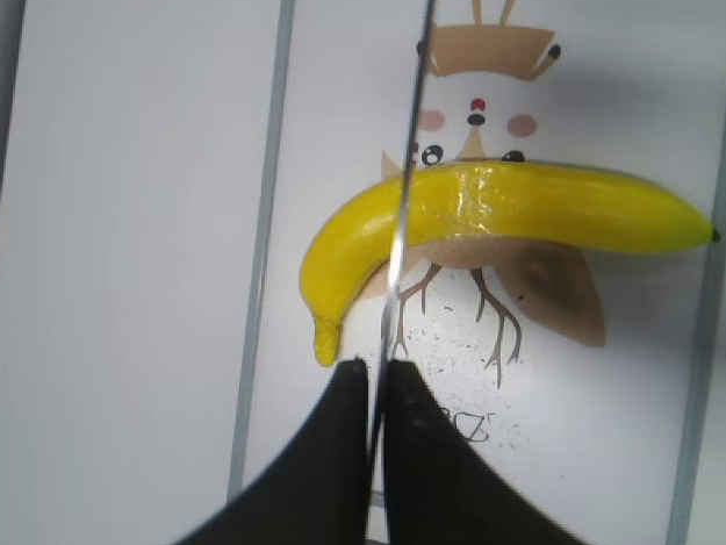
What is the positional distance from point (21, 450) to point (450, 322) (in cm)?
28.7

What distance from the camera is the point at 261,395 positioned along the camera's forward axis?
0.314 m

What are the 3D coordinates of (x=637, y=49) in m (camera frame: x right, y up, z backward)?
(0.122, 0.100, -0.253)

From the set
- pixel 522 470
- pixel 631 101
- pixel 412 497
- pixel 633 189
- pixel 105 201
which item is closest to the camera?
pixel 412 497

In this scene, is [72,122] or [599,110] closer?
[599,110]

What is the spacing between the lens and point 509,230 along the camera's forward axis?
0.809 feet

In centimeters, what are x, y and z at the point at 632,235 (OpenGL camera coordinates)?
(10.9, 1.5, -23.2)

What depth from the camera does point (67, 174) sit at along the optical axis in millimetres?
345

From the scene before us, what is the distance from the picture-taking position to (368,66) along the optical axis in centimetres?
28.6

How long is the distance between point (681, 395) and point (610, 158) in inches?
4.34

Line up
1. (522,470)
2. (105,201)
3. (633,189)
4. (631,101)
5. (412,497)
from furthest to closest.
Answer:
(105,201) > (522,470) > (631,101) > (633,189) > (412,497)

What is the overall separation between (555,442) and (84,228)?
28.8 cm

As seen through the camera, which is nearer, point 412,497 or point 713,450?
point 412,497

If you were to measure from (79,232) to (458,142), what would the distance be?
231 mm

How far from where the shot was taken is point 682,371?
0.256 meters

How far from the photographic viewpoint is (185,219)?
1.066 ft

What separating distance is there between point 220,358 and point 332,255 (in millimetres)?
106

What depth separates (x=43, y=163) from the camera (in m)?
0.349

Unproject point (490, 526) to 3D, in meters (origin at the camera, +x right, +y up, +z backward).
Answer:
(0.014, -0.029, -0.066)

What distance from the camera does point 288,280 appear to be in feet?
1.002

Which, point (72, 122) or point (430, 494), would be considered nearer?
point (430, 494)

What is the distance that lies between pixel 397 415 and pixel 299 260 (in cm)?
21.5

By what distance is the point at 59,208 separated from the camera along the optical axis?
0.348 m
